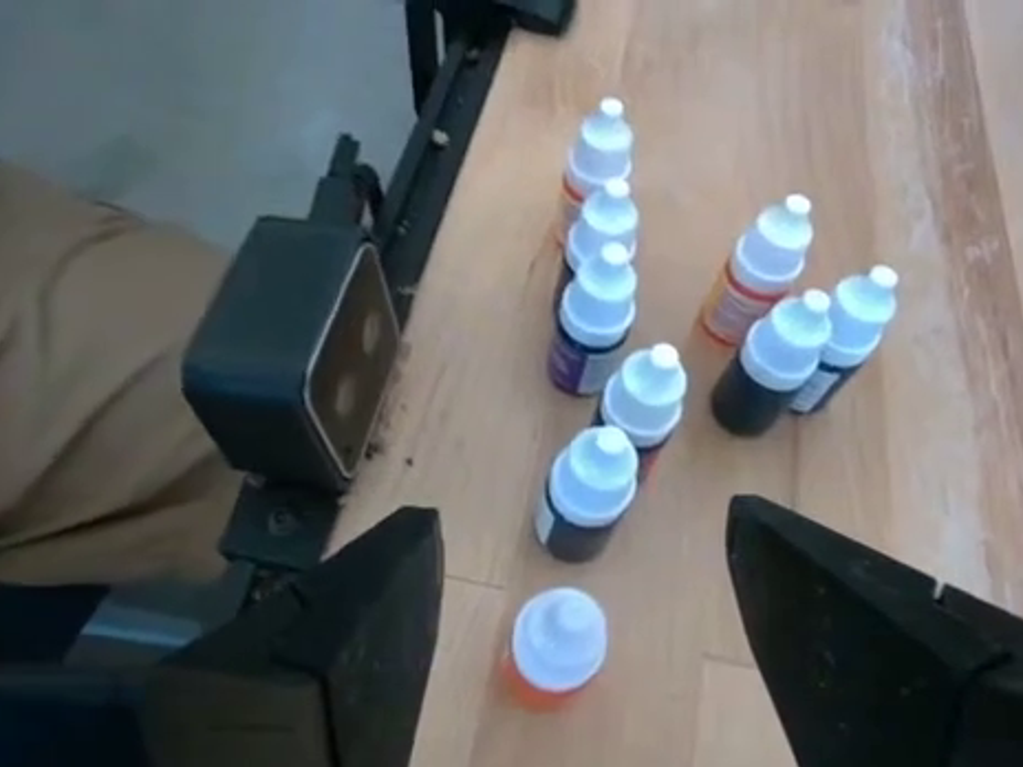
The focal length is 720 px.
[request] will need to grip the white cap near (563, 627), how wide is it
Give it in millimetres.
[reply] 17 millimetres
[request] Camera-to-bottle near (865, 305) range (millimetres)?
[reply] 167 millimetres
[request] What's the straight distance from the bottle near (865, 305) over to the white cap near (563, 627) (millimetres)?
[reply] 105 millimetres
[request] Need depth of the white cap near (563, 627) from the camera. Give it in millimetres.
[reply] 123 millimetres
